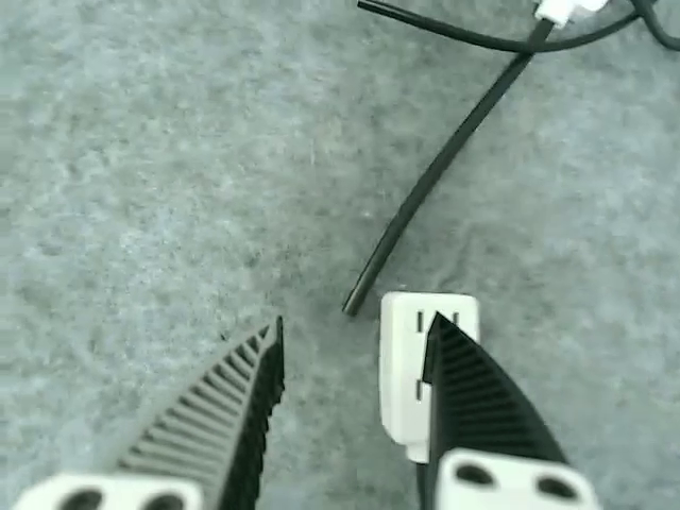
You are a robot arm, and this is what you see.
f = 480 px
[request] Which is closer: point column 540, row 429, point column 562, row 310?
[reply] That's point column 540, row 429.
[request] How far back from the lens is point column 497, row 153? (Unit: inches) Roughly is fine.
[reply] Roughly 7 inches.
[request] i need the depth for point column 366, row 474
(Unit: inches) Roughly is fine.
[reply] It's 7 inches away.
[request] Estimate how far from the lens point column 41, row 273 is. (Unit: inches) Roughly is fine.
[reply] Approximately 6 inches.
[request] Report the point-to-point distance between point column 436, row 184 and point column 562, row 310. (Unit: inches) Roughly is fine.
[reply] Looks like 3 inches.
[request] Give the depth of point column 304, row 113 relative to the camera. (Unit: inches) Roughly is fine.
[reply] Around 7 inches.
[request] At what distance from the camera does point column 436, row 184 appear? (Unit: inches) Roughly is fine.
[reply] 7 inches, roughly.
